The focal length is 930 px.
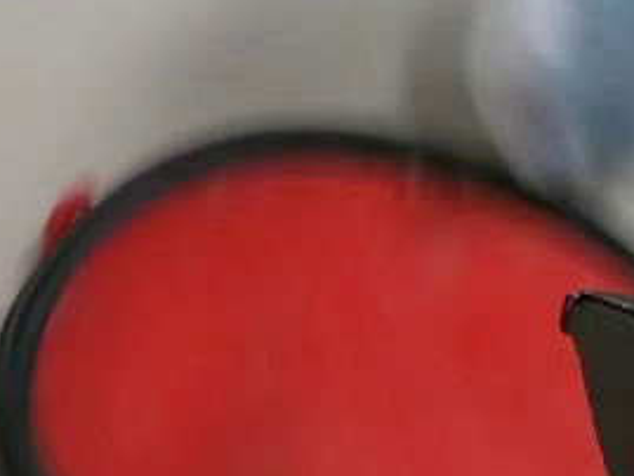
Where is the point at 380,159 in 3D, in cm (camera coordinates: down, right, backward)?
(-2.5, 1.9, -29.6)

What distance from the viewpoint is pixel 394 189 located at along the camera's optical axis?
0.946ft

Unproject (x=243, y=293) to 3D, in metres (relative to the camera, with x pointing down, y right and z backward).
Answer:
(0.015, -0.020, -0.261)

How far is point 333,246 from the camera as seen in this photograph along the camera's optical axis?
0.902 feet

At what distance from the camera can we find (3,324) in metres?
0.24

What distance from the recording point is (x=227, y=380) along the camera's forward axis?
24.1cm

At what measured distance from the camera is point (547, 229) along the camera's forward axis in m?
0.28

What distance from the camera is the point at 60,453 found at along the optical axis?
0.22 metres

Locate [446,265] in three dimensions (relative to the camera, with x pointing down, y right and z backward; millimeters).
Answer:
(7, 36, -273)

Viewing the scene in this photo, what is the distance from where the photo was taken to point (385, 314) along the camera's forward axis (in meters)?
0.26

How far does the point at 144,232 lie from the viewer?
0.27 m

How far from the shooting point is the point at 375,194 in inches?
11.30
